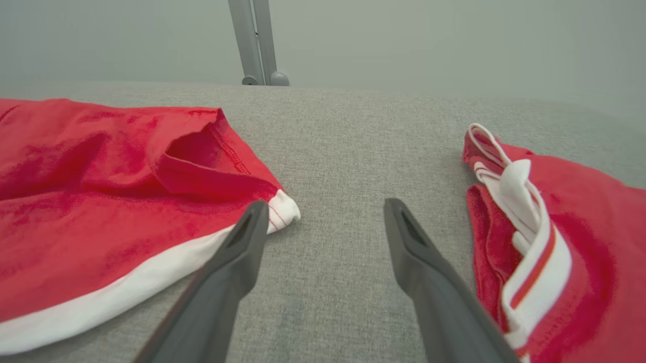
[request] how far away is the surface at x=570, y=192 from the camera in this shot
(Unit: cm) Write numbers in words.
[reply] Fifteen centimetres.
[request] How far off is the surface at x=503, y=175 from whoever took this picture? (Unit: cm) Write numbers in words.
[reply] Fifteen centimetres.
[request] What's the distance from my viewpoint to the surface at x=609, y=141? (Unit: cm) Write numbers in words.
[reply] Twenty-five centimetres.
